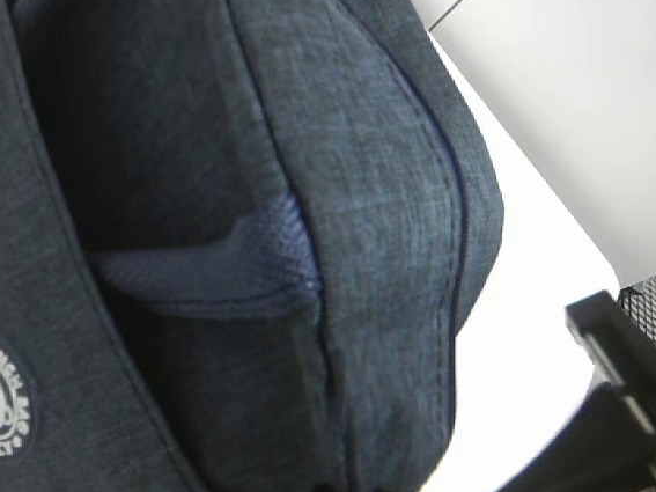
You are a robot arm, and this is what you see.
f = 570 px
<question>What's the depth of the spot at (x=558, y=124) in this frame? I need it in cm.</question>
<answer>63.1 cm.</answer>
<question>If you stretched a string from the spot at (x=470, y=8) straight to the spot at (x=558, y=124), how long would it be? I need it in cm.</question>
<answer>16.2 cm.</answer>
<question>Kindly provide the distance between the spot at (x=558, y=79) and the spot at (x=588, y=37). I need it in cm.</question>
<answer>5.0 cm.</answer>
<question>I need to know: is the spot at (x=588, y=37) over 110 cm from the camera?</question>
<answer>No.</answer>
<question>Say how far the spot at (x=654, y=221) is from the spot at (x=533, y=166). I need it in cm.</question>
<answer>14.3 cm.</answer>
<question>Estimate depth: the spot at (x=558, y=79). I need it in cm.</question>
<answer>61.0 cm.</answer>
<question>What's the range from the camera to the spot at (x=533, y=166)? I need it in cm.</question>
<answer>66.5 cm.</answer>
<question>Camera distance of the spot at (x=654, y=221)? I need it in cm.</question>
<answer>64.3 cm.</answer>
